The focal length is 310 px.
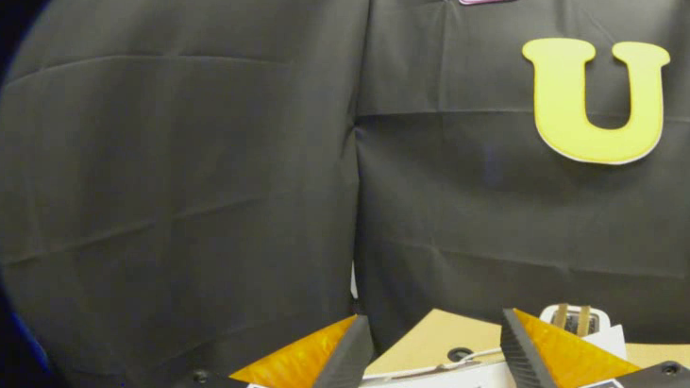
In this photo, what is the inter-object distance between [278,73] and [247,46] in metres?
0.128

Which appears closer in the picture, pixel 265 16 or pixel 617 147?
pixel 617 147

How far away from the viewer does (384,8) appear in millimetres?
875

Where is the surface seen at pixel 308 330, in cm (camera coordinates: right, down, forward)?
(-15.7, 52.9, 94.9)

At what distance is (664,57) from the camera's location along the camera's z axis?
0.285 meters

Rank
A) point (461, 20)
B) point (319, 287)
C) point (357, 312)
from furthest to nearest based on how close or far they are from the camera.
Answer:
point (357, 312) → point (319, 287) → point (461, 20)

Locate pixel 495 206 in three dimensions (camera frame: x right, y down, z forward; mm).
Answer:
(355, 35, 653)

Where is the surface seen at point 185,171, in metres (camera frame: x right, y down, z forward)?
(-0.389, -0.056, 0.651)

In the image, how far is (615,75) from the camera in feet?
1.296

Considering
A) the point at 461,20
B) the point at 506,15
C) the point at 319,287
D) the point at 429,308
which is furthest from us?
the point at 319,287

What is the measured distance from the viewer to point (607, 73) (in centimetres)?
41.0

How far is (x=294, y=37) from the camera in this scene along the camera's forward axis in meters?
0.761

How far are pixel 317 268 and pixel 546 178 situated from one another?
73.4 centimetres

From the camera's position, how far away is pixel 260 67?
28.54 inches

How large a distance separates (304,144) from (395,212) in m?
0.353

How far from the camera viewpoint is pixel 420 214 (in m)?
0.824

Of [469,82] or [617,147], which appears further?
[469,82]

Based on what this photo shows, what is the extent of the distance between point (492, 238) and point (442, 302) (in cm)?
28.9

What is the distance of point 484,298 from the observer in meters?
0.694

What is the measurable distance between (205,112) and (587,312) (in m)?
0.919

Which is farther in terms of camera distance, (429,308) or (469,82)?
(429,308)

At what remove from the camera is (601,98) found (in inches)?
17.06

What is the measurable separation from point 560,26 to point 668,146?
41.1 cm
